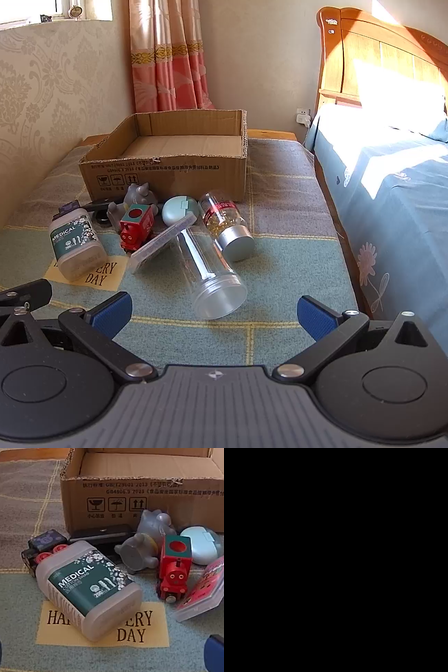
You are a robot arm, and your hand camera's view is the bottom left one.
- Depth reading at the empty cardboard box seen at 161,492 (inches)?
- 13.6 inches
- Work out how far the spot at pixel 146,611 is from the camera's viewpoint. Answer in inches.
- 11.7 inches
- How far does the spot at pixel 106,510 sit from the empty cardboard box seen at 161,492 (inches)?
- 2.7 inches
- Estimate the camera's range to the spot at pixel 28,573. Answer in inches.
- 13.2 inches
- For this image, determine the depth of the spot at pixel 18,517. Answer in inches.
- 16.2 inches
- What distance separates the spot at pixel 127,613 from the camera (inches)?
- 11.0 inches
- At what distance from the camera does the spot at pixel 57,472 appear (inches)?
- 20.5 inches
- Compare the depth of the spot at pixel 106,510 and the spot at pixel 146,466; which is closer to the camera?
- The spot at pixel 106,510
